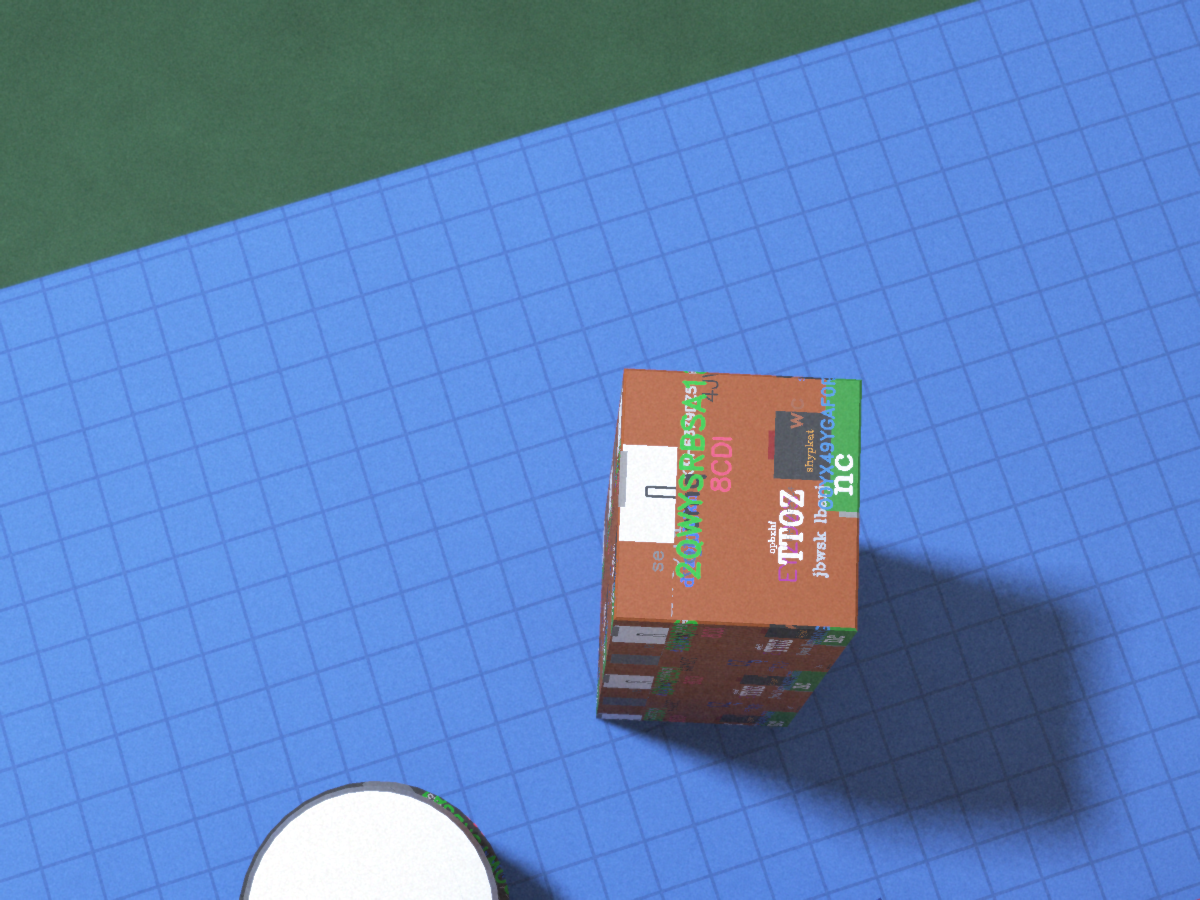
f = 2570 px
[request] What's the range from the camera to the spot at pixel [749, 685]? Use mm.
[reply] 833 millimeters
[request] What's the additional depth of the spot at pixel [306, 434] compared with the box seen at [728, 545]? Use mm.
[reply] 217 millimeters
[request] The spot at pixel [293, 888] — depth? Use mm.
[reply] 813 millimeters
